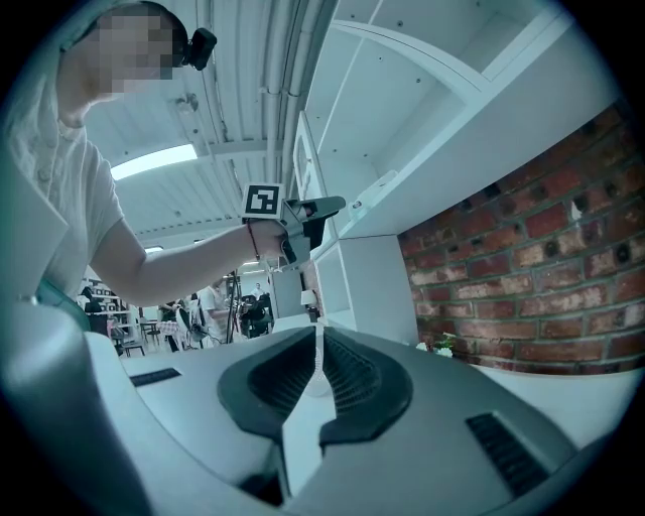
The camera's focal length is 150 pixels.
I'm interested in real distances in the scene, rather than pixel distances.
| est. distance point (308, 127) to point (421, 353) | 75.5 centimeters |
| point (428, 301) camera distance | 46.8 centimeters |
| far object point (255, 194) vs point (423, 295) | point (423, 295) |
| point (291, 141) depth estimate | 132.7 centimeters |
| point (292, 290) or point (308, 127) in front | point (308, 127) |
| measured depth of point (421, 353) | 6.4 centimeters |
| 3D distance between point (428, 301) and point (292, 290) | 243.2 centimeters |
